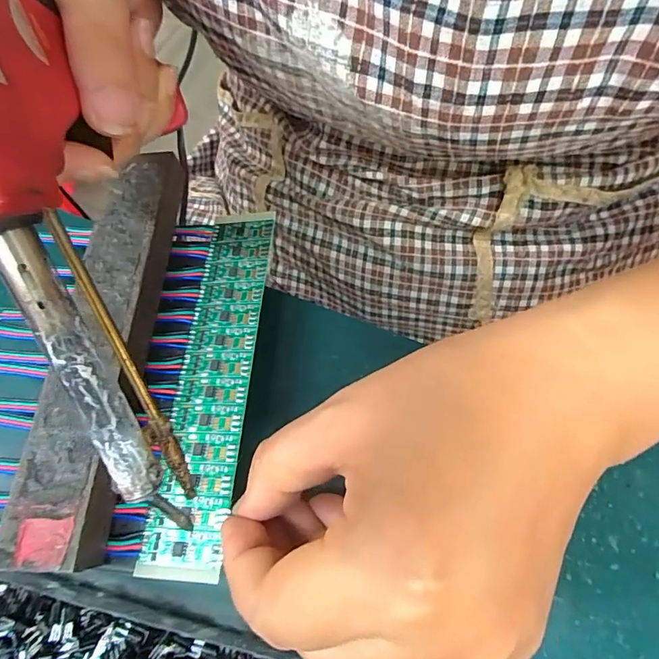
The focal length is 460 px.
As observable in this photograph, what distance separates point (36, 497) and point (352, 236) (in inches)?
7.77

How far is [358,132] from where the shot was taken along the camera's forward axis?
210 millimetres

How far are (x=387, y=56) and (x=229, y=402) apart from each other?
0.460ft

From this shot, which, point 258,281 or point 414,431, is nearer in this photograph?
point 414,431

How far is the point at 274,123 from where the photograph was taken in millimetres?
276

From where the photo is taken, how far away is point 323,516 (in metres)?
0.171

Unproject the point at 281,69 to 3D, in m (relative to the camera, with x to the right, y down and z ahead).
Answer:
(-0.020, -0.105, 0.187)

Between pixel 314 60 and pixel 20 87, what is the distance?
3.66 inches

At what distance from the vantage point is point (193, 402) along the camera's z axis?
0.638 ft

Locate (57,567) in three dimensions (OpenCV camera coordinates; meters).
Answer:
(-0.090, 0.079, 0.153)

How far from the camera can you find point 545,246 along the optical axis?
254 millimetres

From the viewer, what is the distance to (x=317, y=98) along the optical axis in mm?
195

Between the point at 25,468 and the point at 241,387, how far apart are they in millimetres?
83

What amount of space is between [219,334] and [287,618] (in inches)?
4.92

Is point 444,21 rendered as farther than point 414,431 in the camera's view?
Yes

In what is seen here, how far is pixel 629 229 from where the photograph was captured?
251mm

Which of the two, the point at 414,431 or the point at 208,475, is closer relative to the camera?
the point at 414,431

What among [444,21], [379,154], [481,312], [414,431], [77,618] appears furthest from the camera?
[481,312]

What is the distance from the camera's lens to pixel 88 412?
131mm

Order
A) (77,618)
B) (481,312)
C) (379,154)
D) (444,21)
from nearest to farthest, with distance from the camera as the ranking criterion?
(444,21) < (77,618) < (379,154) < (481,312)

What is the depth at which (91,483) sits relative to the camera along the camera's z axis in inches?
6.48

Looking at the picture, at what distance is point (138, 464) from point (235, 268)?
110 millimetres

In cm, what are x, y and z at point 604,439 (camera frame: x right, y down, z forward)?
(7.7, 3.1, 12.8)
